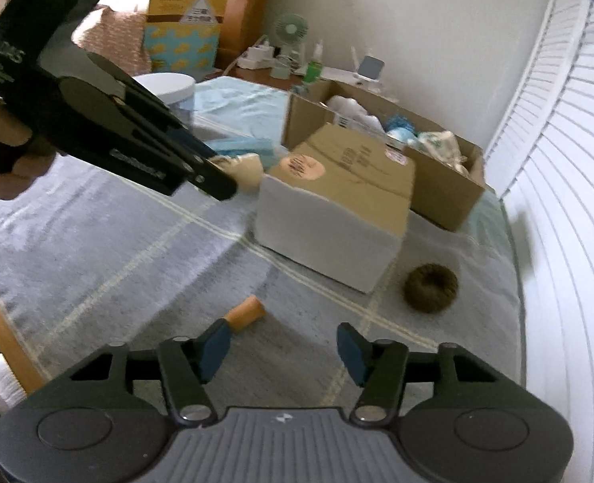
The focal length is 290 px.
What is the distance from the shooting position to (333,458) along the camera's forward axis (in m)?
0.039

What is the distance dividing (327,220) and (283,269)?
5.0 cm

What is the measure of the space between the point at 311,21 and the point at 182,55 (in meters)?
0.465

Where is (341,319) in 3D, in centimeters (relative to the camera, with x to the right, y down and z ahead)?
(3.0, 5.1, 19.0)

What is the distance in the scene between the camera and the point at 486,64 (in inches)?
26.52

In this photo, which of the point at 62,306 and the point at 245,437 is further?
the point at 62,306

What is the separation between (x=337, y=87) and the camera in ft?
1.260

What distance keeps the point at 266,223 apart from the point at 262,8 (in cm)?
99.0

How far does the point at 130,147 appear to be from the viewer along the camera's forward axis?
11.5cm

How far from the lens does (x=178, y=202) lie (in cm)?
23.8

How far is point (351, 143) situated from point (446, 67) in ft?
2.714

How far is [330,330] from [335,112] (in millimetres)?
213

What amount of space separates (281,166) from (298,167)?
1.1 centimetres

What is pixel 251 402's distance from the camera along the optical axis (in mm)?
138

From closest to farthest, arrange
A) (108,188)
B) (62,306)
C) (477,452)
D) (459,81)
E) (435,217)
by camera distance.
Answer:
(477,452), (62,306), (108,188), (435,217), (459,81)

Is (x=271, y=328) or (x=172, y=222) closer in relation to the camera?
(x=271, y=328)

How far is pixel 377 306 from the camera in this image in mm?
204

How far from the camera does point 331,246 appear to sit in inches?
7.62

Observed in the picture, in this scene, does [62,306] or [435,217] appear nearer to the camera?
[62,306]

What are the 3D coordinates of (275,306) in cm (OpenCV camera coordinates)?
(-1.4, 4.2, 18.6)

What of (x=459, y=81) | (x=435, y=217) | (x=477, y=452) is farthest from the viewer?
(x=459, y=81)

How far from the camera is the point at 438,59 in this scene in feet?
2.455

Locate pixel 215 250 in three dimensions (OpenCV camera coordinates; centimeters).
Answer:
(-5.9, 0.6, 20.8)
